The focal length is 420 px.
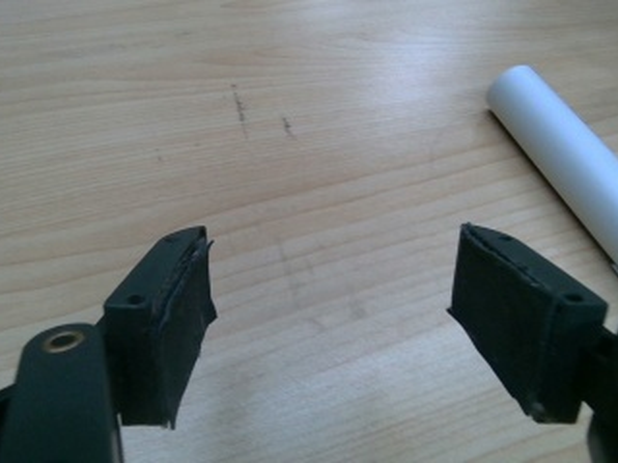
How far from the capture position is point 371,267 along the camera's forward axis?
16.8cm

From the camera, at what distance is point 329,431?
0.439ft

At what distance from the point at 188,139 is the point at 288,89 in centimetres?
6.2

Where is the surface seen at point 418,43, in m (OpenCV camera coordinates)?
(0.066, -0.114, 0.256)

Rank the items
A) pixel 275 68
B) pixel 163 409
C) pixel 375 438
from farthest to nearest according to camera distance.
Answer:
pixel 275 68 > pixel 375 438 > pixel 163 409

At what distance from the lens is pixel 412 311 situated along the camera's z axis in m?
0.159

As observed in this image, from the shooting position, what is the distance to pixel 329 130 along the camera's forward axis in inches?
8.24

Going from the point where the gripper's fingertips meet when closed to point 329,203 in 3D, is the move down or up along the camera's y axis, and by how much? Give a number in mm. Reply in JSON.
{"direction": "up", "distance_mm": 20}

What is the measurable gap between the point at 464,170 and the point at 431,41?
10.5 centimetres

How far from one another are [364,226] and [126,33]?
187 millimetres

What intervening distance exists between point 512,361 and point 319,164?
13.2 cm

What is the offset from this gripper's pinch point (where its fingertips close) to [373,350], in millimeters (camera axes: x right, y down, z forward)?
(18, 35, 36)

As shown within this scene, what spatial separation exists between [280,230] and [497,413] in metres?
0.101

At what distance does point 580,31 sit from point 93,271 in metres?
0.314

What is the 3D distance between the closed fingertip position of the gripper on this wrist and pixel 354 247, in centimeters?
6.0

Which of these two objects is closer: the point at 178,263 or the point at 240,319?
the point at 178,263

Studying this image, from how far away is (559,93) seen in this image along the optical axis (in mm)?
237

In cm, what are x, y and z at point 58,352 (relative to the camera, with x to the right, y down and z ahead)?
(-3.7, 1.8, 6.1)

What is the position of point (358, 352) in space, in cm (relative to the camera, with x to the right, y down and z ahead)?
(1.7, 4.3, 14.9)

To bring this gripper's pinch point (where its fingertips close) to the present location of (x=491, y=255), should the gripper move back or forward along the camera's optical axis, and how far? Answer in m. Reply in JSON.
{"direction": "back", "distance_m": 0.026}

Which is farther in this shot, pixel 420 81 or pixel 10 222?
pixel 420 81

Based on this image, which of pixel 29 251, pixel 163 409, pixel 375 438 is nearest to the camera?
pixel 163 409

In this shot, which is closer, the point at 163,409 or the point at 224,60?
the point at 163,409

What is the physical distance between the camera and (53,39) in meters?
0.237

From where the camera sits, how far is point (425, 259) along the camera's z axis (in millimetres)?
172

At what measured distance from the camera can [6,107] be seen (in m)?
0.204

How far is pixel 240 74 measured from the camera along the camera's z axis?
0.229 m
